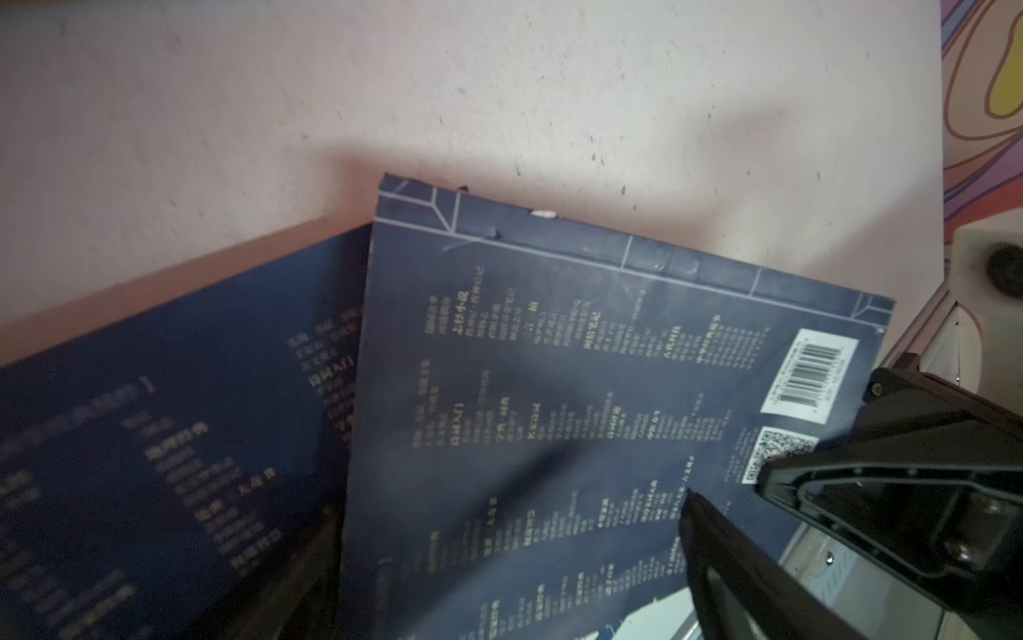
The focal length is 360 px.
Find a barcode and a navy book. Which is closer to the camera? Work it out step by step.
Barcode: at (808, 381), depth ≈ 14.3 cm
Navy book: at (587, 369), depth ≈ 11.2 cm
Comparison: 11.2 < 14.3
Closer to the camera: navy book
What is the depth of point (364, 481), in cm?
9.0
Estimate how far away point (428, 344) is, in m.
0.091
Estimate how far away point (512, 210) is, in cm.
9.0
